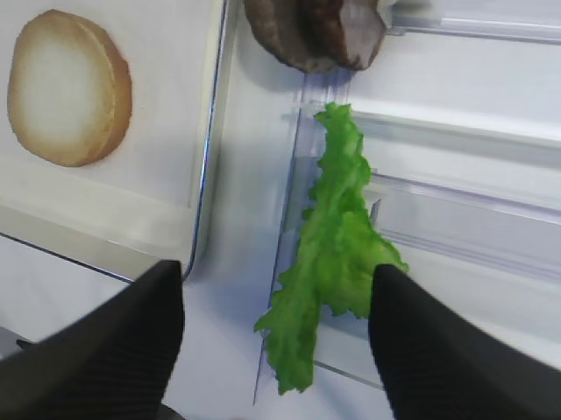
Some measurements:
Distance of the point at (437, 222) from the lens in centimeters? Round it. 22
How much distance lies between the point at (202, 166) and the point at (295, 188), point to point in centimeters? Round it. 6
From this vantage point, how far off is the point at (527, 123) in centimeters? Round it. 20
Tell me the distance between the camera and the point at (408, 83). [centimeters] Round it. 21
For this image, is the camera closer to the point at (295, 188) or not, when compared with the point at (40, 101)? Yes
